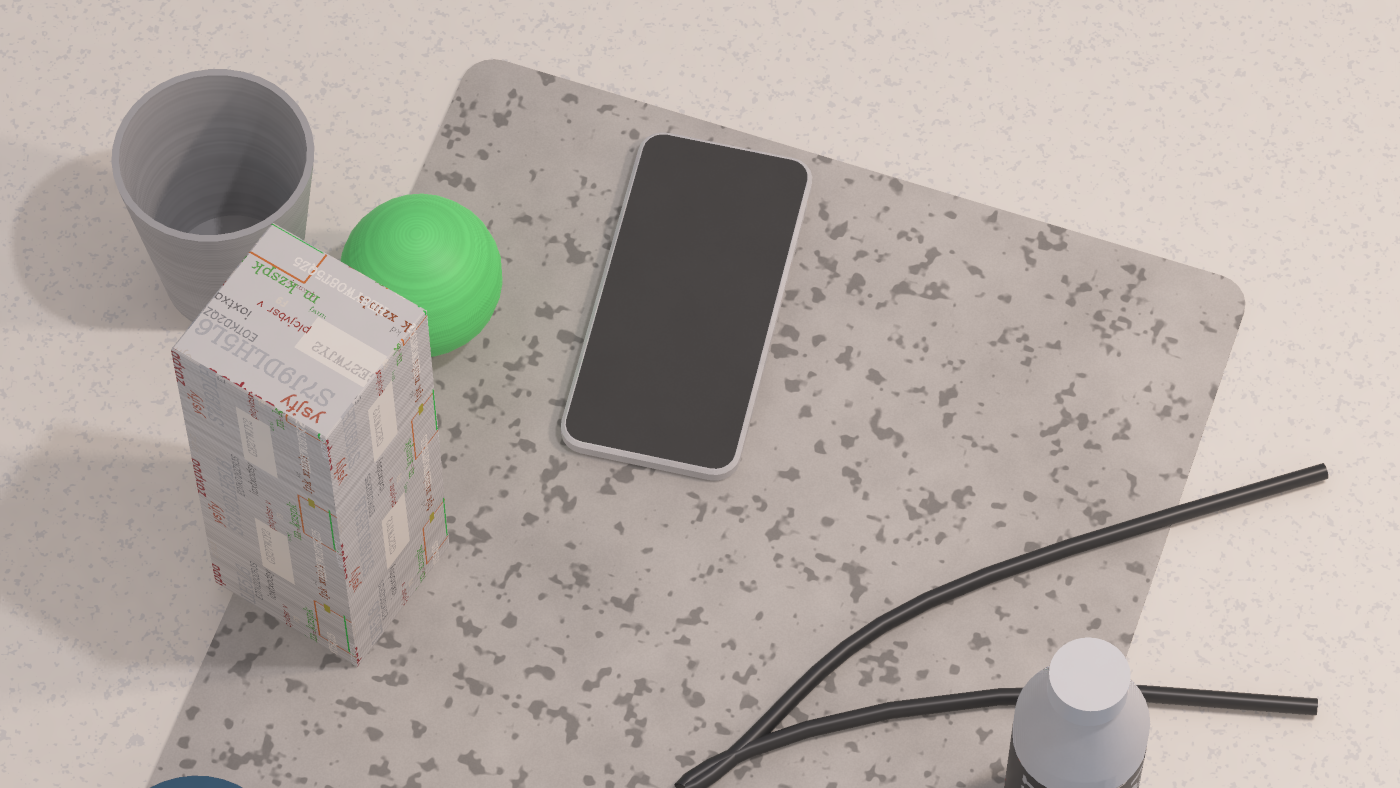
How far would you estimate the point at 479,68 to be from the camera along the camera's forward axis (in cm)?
206.5

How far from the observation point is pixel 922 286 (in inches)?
79.26

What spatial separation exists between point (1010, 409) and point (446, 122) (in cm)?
27.2

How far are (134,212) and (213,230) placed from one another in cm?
10.2

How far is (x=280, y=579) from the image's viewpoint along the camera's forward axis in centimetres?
190.1

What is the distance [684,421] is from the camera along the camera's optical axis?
1973mm

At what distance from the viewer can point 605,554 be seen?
1953 millimetres

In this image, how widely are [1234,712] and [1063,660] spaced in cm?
15.9

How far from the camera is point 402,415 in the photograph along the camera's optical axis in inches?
71.74

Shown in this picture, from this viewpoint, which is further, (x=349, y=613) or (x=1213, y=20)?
(x=1213, y=20)

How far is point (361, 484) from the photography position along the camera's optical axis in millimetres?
1820

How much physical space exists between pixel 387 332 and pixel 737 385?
0.783 feet

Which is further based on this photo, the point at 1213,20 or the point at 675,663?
the point at 1213,20

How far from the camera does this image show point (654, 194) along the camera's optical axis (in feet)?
6.643

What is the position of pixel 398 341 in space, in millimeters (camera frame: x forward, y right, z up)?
(1780, -111, 19)

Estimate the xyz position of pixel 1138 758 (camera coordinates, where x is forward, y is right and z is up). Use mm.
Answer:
(1812, 164, -136)
